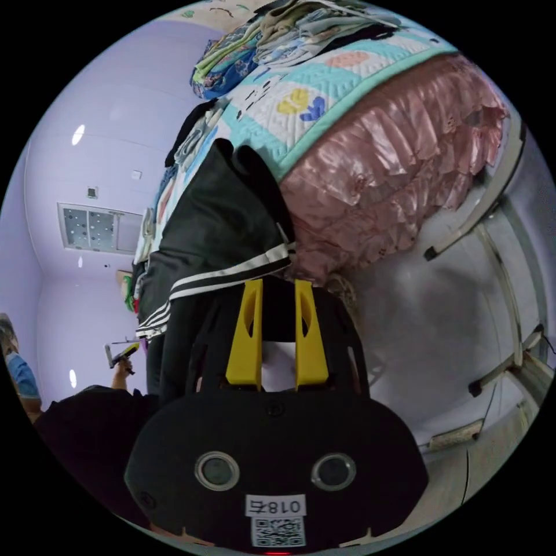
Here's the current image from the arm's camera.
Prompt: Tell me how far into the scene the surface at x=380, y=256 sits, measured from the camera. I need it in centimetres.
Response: The camera is 57.5 centimetres from the surface at x=380, y=256.

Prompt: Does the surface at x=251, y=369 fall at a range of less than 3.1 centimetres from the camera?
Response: no

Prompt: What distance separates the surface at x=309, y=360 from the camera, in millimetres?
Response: The surface at x=309, y=360 sits about 66 millimetres away.

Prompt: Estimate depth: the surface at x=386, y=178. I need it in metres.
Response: 0.231 metres from the camera.

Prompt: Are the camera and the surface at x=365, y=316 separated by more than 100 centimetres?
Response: no

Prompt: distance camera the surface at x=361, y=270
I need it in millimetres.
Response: 634 millimetres.

